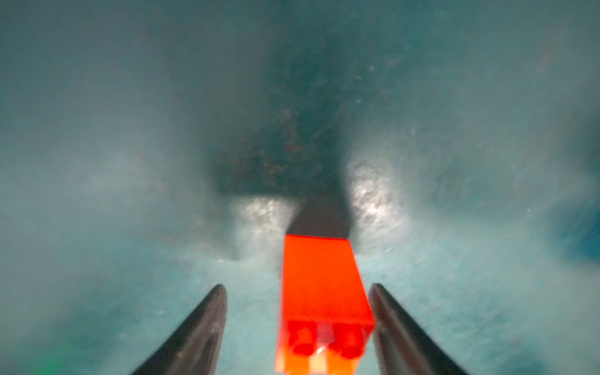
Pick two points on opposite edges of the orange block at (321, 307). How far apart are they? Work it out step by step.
Real size ≈ 3.1 cm
Edge pixels: (281, 304), (371, 311)
Size in pixels = sqrt((371 - 281)^2 + (311 - 304)^2) = 90 px
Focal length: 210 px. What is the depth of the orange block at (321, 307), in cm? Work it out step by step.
Distance from the camera = focal length * real size / size in pixels = 210 * 3.1 / 90 = 7.2 cm
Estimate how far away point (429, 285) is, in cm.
11.4
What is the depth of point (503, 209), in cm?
9.3
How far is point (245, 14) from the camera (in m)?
0.06
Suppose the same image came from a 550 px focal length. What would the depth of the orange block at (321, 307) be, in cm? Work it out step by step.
Distance from the camera = focal length * real size / size in pixels = 550 * 3.1 / 90 = 18.9 cm
